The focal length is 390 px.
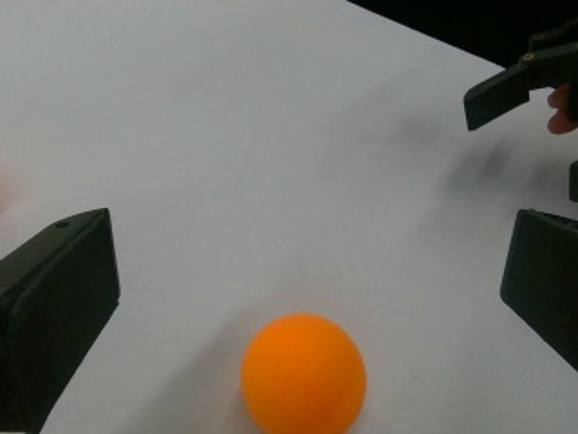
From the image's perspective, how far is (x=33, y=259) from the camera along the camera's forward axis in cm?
6.7

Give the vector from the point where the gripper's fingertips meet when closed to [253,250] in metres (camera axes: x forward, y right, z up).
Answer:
(0.071, -0.020, -0.014)

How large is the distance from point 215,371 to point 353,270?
0.080 m

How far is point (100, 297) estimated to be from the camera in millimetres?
84

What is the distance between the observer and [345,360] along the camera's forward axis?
11.6 cm

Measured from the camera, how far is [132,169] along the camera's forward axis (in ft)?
0.657

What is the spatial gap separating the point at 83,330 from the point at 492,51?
620mm

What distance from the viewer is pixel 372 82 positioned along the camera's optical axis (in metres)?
0.327

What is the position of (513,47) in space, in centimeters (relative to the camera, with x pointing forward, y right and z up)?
(53.8, 30.0, 22.6)

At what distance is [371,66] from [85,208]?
0.270 meters

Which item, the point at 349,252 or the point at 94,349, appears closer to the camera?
the point at 94,349

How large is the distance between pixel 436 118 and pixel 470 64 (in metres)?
0.133

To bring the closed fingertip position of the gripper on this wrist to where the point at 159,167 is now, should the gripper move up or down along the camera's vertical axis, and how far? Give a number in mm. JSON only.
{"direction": "up", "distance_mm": 28}

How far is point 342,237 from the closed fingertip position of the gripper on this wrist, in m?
0.093

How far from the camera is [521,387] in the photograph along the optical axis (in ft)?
0.548

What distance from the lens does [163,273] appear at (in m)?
0.163

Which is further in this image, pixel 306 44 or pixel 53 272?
pixel 306 44

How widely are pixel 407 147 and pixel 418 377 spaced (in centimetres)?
16.1

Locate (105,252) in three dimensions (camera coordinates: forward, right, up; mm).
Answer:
(87, -42, -8)

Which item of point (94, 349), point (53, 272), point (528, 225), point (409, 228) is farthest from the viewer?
point (409, 228)

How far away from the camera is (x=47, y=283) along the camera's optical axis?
65 mm

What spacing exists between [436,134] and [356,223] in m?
0.125

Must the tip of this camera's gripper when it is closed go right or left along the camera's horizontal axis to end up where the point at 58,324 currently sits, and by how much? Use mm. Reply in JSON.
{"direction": "left", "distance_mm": 46}

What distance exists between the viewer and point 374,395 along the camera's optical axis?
0.150 meters

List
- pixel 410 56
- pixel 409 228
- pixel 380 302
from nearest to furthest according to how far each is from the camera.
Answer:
pixel 380 302
pixel 409 228
pixel 410 56

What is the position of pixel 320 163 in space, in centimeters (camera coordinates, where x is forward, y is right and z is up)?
(23.8, 1.9, 3.2)

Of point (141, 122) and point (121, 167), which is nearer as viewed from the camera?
point (121, 167)
